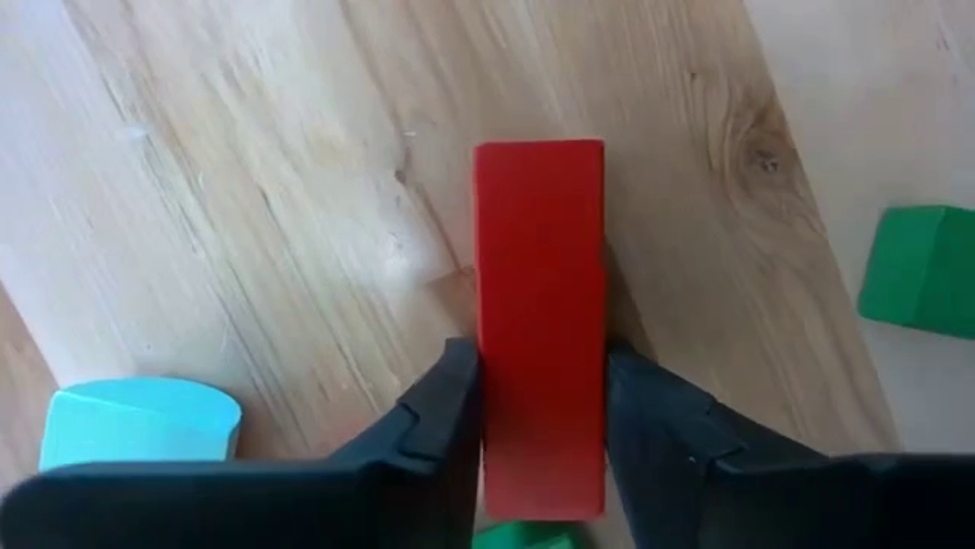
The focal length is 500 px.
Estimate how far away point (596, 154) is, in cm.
9.1
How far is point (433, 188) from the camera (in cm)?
10.5
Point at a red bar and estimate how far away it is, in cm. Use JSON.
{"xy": [537, 275], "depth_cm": 9.5}
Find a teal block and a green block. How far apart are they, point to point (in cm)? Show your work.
Teal block: at (142, 424), depth ≈ 9.6 cm
Green block: at (917, 272), depth ≈ 9.5 cm
Difference across the image ≈ 15.5 cm
Depth difference = 9.6 - 9.5 = 0.1 cm
Distance = √(difference across the image² + depth difference²) = √(15.5² + 0.1²) = 15.5 cm
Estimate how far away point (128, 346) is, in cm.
11.3
